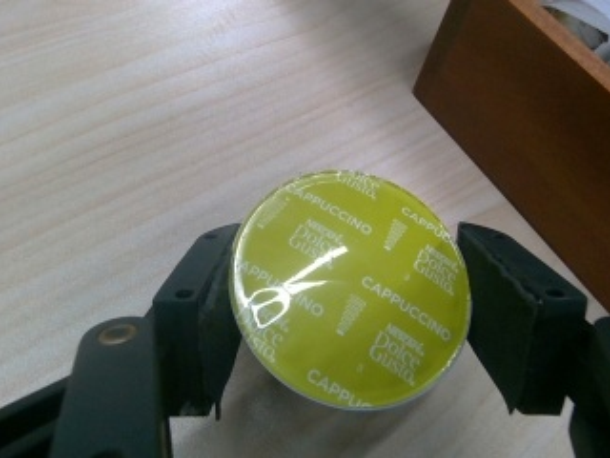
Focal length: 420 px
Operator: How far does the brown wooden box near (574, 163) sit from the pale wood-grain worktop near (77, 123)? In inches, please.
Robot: 6.2 inches.
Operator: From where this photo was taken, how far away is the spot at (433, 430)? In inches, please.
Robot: 4.4 inches.
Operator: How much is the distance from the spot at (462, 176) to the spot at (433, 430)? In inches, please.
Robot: 3.3 inches.
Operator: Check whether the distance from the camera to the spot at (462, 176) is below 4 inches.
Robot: No.
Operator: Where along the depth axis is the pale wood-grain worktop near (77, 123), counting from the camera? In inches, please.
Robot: 5.6 inches.
